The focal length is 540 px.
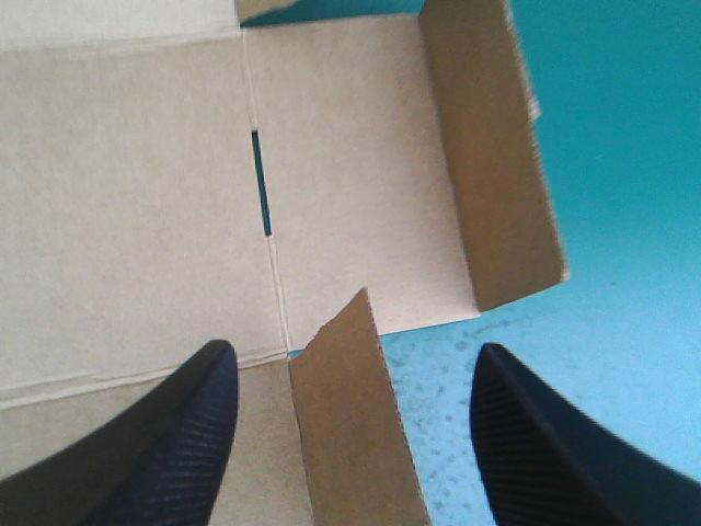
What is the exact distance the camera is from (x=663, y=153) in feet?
1.151

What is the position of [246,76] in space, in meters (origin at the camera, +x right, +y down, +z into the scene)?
(-0.059, -0.092, 0.311)

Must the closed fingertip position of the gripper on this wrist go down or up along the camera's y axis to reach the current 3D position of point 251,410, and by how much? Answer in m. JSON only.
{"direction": "down", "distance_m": 0.053}

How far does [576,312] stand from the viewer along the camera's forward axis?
1.026 feet

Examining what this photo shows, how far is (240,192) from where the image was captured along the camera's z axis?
294mm

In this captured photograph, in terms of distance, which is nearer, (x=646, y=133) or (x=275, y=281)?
(x=275, y=281)

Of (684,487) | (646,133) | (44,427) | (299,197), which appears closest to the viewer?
(684,487)

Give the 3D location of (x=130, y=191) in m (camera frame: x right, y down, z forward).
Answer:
(-0.114, -0.024, 0.283)

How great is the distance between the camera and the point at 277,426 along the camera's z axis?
0.269m

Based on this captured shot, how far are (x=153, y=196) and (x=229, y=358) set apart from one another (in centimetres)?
19.5

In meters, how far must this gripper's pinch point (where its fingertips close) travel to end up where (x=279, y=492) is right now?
0.170

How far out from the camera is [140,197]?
0.929ft

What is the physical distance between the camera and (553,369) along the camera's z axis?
0.302 metres

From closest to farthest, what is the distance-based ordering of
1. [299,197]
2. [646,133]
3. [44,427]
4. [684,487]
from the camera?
[684,487], [44,427], [299,197], [646,133]

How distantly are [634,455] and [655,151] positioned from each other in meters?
0.325

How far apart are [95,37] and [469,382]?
278 mm

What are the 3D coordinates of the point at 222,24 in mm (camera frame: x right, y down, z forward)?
(-73, -123, 316)

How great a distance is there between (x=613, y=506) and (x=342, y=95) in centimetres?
28.3

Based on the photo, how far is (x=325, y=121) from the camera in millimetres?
313

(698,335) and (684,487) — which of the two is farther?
(698,335)

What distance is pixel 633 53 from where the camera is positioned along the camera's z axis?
14.42 inches

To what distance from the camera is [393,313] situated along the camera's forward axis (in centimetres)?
29.2

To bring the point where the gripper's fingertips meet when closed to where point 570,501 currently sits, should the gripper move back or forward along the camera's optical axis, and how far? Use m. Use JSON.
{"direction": "back", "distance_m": 0.049}

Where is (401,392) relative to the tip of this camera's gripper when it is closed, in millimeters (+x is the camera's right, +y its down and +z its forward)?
(26, 49, 161)

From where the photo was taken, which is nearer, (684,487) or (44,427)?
(684,487)

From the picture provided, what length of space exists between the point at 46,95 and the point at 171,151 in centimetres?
7.1

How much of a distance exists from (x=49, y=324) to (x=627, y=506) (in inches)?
10.43
